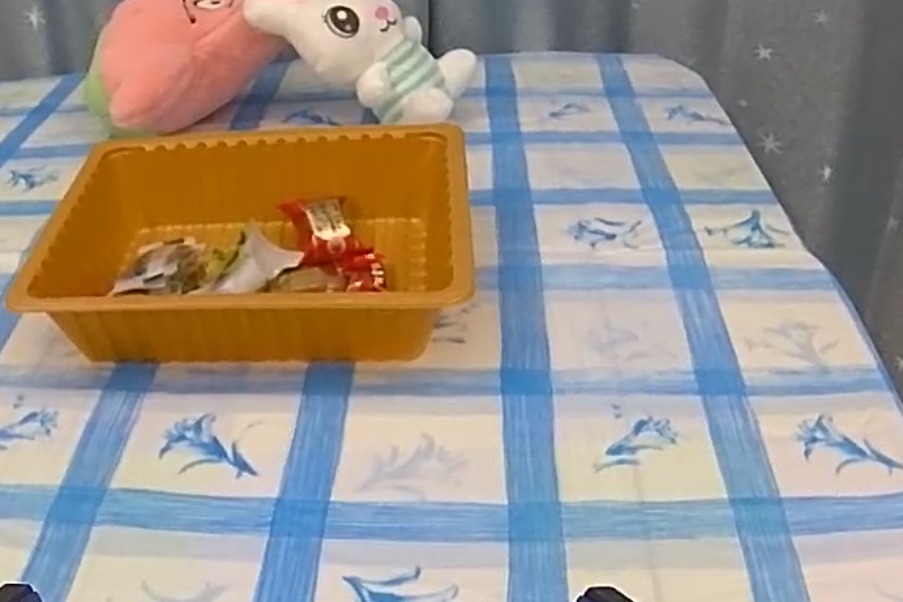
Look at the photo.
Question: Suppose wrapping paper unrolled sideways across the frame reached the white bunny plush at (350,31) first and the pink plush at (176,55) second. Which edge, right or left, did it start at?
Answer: right

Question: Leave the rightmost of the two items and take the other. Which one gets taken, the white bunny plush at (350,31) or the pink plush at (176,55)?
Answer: the pink plush

